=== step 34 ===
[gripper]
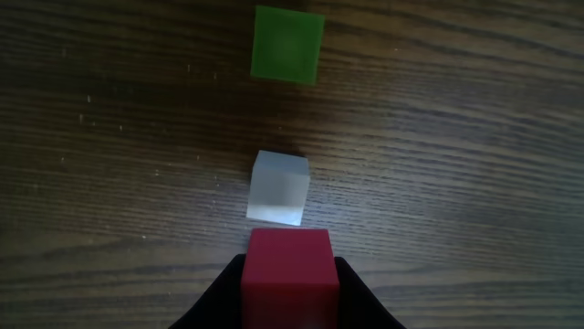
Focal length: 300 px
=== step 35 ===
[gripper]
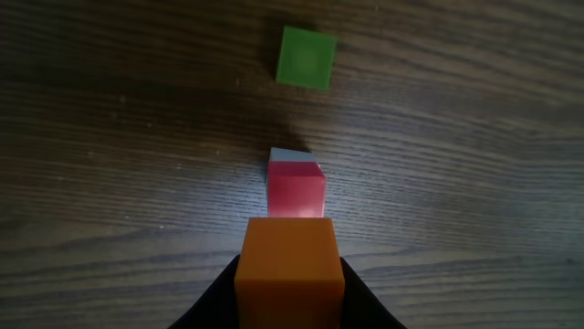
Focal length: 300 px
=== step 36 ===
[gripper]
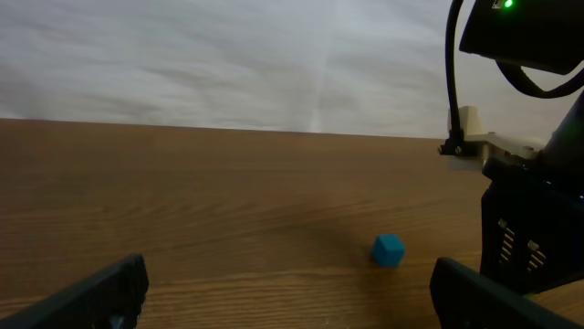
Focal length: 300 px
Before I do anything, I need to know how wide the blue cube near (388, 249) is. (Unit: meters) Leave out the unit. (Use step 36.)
0.039
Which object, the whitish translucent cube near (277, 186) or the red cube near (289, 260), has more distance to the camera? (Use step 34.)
whitish translucent cube
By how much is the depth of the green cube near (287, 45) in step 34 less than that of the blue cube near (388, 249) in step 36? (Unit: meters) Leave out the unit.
0.231
